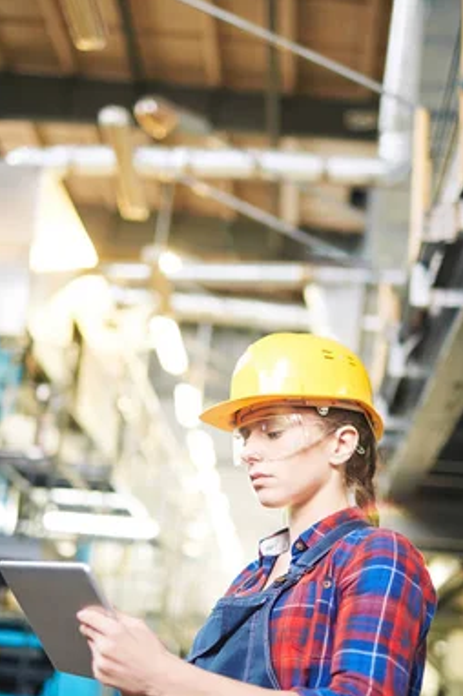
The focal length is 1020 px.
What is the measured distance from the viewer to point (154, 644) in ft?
4.93

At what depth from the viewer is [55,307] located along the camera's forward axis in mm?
7733

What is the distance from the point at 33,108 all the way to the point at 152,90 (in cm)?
153

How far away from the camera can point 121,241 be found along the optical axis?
52.9ft

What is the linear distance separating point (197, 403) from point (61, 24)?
5002mm

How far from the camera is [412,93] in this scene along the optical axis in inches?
355

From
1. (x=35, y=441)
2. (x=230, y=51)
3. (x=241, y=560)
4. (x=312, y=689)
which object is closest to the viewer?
(x=312, y=689)

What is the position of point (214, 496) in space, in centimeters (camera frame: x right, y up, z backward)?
(-27, -234, -1593)

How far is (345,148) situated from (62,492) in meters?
6.48

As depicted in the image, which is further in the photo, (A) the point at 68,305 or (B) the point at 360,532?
(A) the point at 68,305

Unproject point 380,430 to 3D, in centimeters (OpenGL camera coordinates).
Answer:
(33, -18, -222)

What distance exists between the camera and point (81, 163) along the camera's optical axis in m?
12.1

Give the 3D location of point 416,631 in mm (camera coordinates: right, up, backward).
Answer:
(301, -462, -1641)

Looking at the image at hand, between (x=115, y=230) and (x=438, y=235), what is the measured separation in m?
12.2

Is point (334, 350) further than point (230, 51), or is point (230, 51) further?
point (230, 51)

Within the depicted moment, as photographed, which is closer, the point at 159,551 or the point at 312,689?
the point at 312,689

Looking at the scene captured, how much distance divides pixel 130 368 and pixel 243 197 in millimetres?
6154

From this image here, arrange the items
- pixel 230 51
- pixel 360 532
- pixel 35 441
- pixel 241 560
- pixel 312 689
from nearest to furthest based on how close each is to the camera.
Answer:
pixel 312 689
pixel 360 532
pixel 35 441
pixel 230 51
pixel 241 560

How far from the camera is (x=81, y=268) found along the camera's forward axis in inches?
324

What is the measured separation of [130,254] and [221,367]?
361cm

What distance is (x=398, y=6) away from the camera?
8.22m

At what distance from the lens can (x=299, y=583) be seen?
177cm

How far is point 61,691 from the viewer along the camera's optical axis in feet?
25.6
